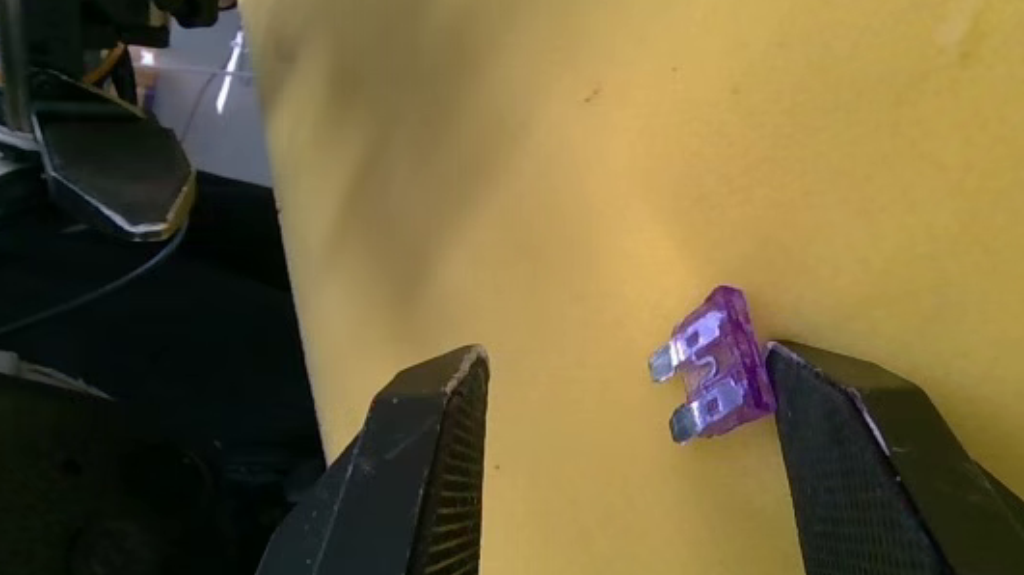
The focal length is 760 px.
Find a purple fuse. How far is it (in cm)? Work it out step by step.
Location: (718, 365)
Endpoints: (691, 313), (728, 431)
Apparent size = √((728 − 691)² + (431 − 313)²) = 124 px
Actual size ≈ 1.8 cm
Distance from the camera = focal length × actual size / apparent size = 760 × 1.8 / 124 = 11.0 cm
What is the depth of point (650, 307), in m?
0.120
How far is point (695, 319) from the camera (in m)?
0.110
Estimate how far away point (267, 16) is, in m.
0.310
